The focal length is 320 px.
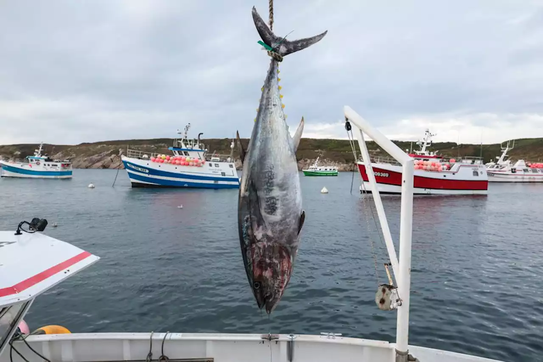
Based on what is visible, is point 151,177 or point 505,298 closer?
point 505,298

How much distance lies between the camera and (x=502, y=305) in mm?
9562

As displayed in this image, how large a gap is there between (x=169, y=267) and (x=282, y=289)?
11.7 metres

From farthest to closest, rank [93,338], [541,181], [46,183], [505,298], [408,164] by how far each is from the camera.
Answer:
[541,181], [46,183], [505,298], [93,338], [408,164]

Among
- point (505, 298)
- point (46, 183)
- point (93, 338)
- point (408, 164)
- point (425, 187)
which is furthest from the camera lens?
point (46, 183)

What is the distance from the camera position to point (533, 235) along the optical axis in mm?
19469

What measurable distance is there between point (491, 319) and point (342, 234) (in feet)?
37.1

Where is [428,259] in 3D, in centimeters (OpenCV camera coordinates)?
(704, 352, 1444)

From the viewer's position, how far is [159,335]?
475 cm

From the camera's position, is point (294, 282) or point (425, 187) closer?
point (294, 282)

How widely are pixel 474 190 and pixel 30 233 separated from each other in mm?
49805

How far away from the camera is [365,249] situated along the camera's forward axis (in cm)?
1634

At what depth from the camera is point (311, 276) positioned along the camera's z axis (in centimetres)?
1206

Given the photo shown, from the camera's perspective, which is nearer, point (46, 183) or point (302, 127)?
point (302, 127)

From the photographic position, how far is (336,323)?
8391 millimetres

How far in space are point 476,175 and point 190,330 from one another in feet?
152

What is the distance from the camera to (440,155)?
44500 millimetres

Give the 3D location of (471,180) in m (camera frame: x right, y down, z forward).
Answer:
(26.78, -0.06, 43.06)

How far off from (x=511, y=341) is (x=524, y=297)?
11.4 ft

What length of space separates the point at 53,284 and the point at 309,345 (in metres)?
3.41

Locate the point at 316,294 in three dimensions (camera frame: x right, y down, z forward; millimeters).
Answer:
(1431, 3635, 10281)

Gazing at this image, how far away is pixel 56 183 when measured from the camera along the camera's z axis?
2210 inches

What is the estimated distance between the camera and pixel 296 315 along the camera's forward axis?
8836 mm
